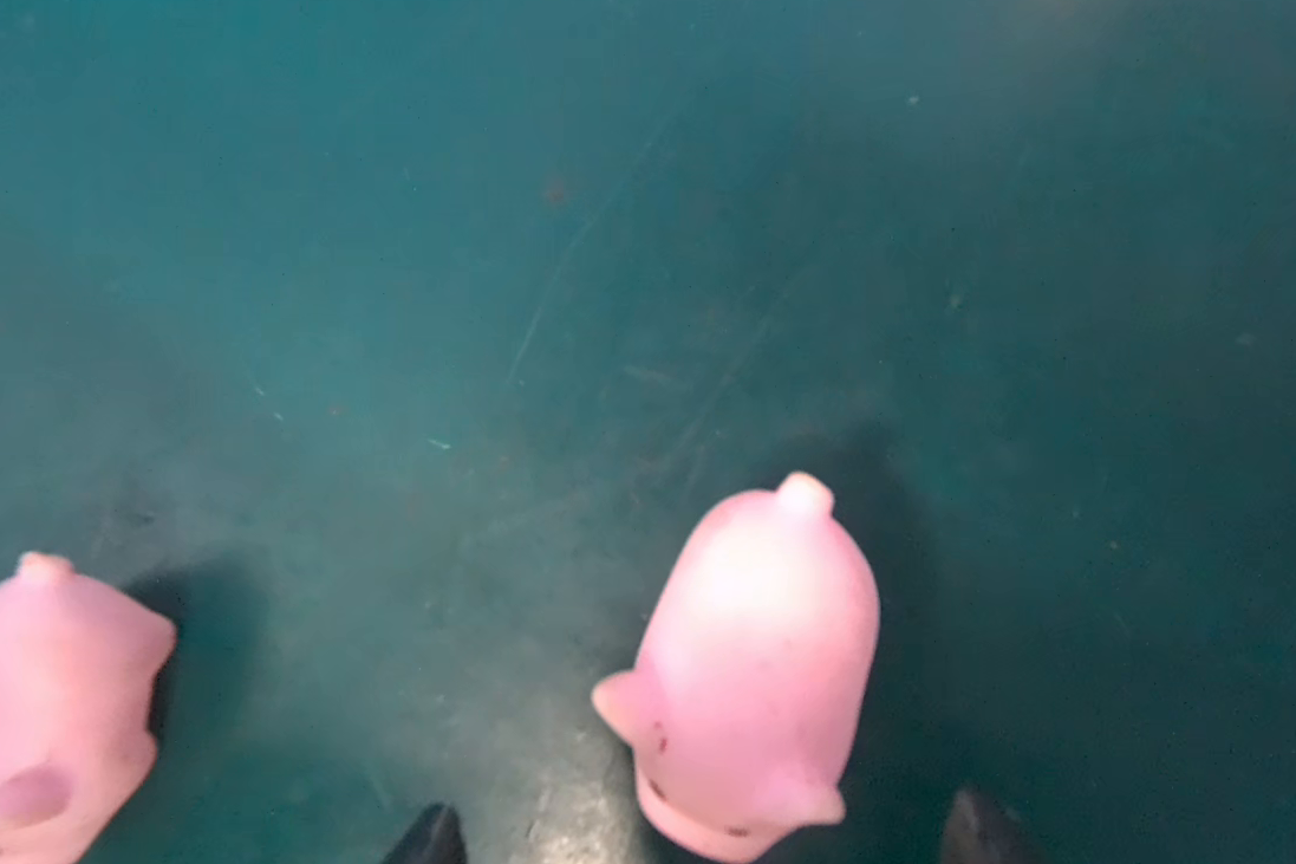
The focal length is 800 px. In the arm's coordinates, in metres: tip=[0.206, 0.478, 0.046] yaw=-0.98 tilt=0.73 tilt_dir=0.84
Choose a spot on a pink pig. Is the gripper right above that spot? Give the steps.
Pink pig: pixel (27, 758)
Going straight down, the gripper lands at: (687, 834)
Gap right in the picture ≈ -0.103 m
Gap up in the picture ≈ 0.006 m
Picture right, in the arm's axes = (cos(yaw), sin(yaw)) = (cos(-0.98), sin(-0.98)) = (0.557, -0.830)
Picture up, in the arm's axes = (-sin(yaw), cos(yaw)) = (0.830, 0.557)
Move = gap right × picture right + gap up × picture up = -0.103 × (0.557, -0.830) + 0.006 × (0.830, 0.557) = (-0.052, 0.089) m
New position = tip + move = (0.206, 0.478) + (-0.052, 0.089) = (0.154, 0.567) m
Distance to move = √((-0.052)² + 0.089²) = 0.103 m
Lined up (within 0.02 m)? 0.103 ≥ 0.02, so no
